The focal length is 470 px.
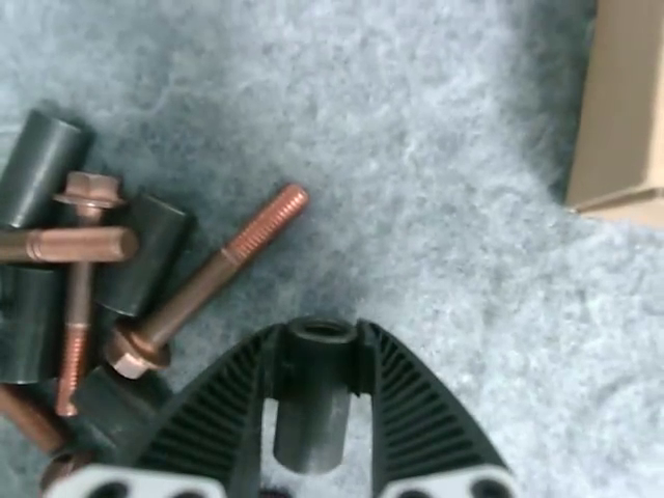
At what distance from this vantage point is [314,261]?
0.139 metres

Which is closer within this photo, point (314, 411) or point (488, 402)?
point (314, 411)

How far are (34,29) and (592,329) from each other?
7.54 inches

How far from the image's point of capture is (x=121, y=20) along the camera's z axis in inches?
5.67

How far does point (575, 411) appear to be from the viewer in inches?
5.26

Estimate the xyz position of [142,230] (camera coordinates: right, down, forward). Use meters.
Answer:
(-0.056, -0.005, 0.130)

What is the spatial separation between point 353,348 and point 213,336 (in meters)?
0.049

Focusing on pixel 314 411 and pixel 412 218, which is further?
pixel 412 218

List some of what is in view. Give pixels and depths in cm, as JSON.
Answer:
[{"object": "loose bolt", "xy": [209, 274], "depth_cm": 13.4}, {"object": "black sleeve", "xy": [312, 398], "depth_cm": 11.2}]

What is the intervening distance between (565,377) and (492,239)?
1.75 inches

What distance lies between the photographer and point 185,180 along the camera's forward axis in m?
0.142

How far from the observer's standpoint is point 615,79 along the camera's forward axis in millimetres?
116

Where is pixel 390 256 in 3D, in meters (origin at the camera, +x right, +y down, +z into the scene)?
(0.014, 0.002, 0.137)

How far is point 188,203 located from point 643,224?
0.132 metres

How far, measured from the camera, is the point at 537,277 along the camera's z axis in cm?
13.5

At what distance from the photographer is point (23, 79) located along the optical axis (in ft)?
0.478

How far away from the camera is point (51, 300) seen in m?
0.135
